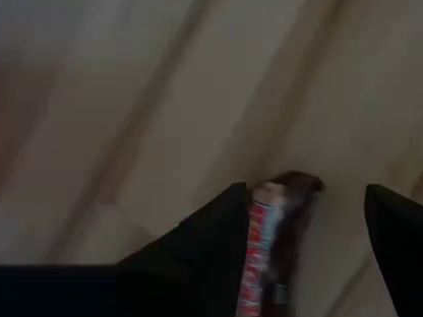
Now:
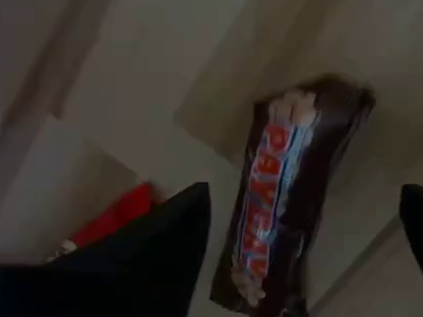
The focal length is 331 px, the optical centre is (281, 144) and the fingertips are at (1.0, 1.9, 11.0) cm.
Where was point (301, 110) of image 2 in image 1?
[274, 195]
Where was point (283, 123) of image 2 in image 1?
[262, 204]
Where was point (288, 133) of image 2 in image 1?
[266, 212]
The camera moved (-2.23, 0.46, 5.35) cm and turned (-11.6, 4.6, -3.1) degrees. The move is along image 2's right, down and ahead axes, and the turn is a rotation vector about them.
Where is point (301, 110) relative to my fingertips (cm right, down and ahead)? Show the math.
Same point in image 1: (274, 195)
Lens distortion: small
Corrected for the turn = (274, 195) rotated by (11.6, -4.6, 3.1) degrees = (247, 126)
Parallax in x = 247 - 301 = -54 px
Pixels from centre = 247 - 281 = -34 px
Depth = (focal length * move right - pixels from centre * move ahead) / parallax = (331 * (-2.23) - (-34) * 5.35) / (-54) = (-738.13 - (-181.9)) / (-54) = -556.23 / (-54) = 10.3 cm
Right of the camera = (x - centre x) * depth / focal length = (301 - 281) * 10.3 / 331 = 0.6 cm
Down from the camera = (y - centre y) * depth / focal length = (110 - 144) * 10.3 / 331 = -1.1 cm
Offset = (right, down, depth) - fingertips = (0.6, -1.1, 10.3) - (1.0, 1.9, 11.0) = (-0.4, -3.0, -0.7) cm
Between the fingers? no
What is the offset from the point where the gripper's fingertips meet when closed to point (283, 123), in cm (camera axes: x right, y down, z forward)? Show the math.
Same point in image 1: (262, 204)
Lens distortion: small
Corrected for the turn = (262, 204) rotated by (11.6, -4.6, 3.1) degrees = (234, 135)
Parallax in x = 234 - 283 = -49 px
Pixels from centre = 234 - 281 = -47 px
Depth = (focal length * move right - pixels from centre * move ahead) / parallax = (331 * (-2.23) - (-47) * 5.35) / (-49) = (-738.13 - (-251.45)) / (-49) = -486.68 / (-49) = 9.9 cm
Right of the camera = (x - centre x) * depth / focal length = (283 - 281) * 9.9 / 331 = 0.1 cm
Down from the camera = (y - centre y) * depth / focal length = (123 - 144) * 9.9 / 331 = -0.6 cm
Offset = (right, down, depth) - fingertips = (0.1, -0.6, 9.9) - (1.0, 1.9, 11.0) = (-0.9, -2.5, -1.1) cm
Between the fingers? no
